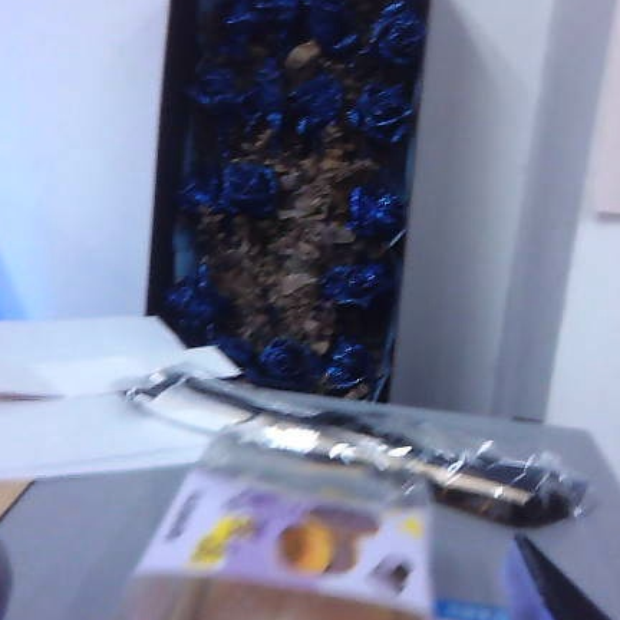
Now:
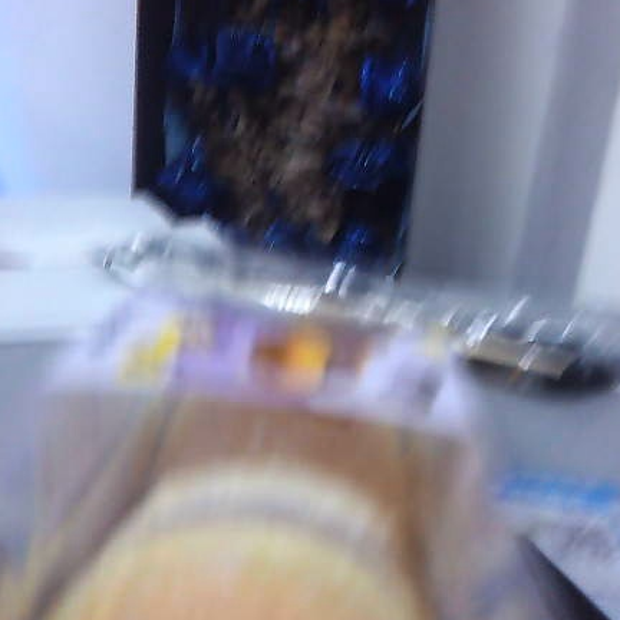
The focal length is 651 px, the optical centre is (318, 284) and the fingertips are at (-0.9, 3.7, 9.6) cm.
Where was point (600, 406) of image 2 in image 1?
[560, 532]
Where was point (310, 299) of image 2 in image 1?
[315, 440]
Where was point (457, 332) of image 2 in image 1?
[437, 467]
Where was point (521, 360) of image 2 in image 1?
[492, 490]
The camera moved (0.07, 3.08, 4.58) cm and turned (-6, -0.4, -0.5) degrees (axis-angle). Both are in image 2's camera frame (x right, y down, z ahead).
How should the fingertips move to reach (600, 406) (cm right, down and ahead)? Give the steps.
Match in image 1: (560, 532)
Lens distortion: small
Without the rotation = (560, 532) rotated by (6, 0.4, 0.5) degrees = (555, 459)
Disparity in y = 459 − 406 = 53 px
Pixels from centre = 459 − 284 = 175 px
Depth = (focal length × move down − pixels from centre × move ahead) ÷ disparity = (651 × 3.08 − 175 × 4.58) ÷ 53 = (2005.08 − 801.5) ÷ 53 = 1203.58 ÷ 53 = 22.7 cm
Right of the camera = (x − centre x) × depth ÷ focal length = (600 − 318) × 22.7 ÷ 651 = 9.8 cm
Down from the camera = (y − centre y) × depth ÷ focal length = (406 − 284) × 22.7 ÷ 651 = 4.3 cm
From the fingertips = (right, down, depth) − fingertips = (9.8, 4.3, 22.7) − (-0.9, 3.7, 9.6) = (10.7, 0.6, 13.1) cm
Is that point where the fingertips would close? no
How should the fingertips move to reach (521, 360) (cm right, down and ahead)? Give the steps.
Match in image 1: (492, 490)
Lens distortion: small
Without the rotation = (492, 490) rotated by (6, 0.4, 0.5) degrees = (491, 419)
Disparity in y = 419 − 360 = 59 px
Pixels from centre = 419 − 284 = 135 px
Depth = (focal length × move down − pixels from centre × move ahead) ÷ disparity = (651 × 3.08 − 135 × 4.58) ÷ 59 = (2005.08 − 618.3) ÷ 59 = 1386.78 ÷ 59 = 23.5 cm
Right of the camera = (x − centre x) × depth ÷ focal length = (521 − 318) × 23.5 ÷ 651 = 7.3 cm
Down from the camera = (y − centre y) × depth ÷ focal length = (360 − 284) × 23.5 ÷ 651 = 2.7 cm
From the fingertips = (right, down, depth) − fingertips = (7.3, 2.7, 23.5) − (-0.9, 3.7, 9.6) = (8.2, -1.0, 13.9) cm
Is that point where the fingertips would close? no
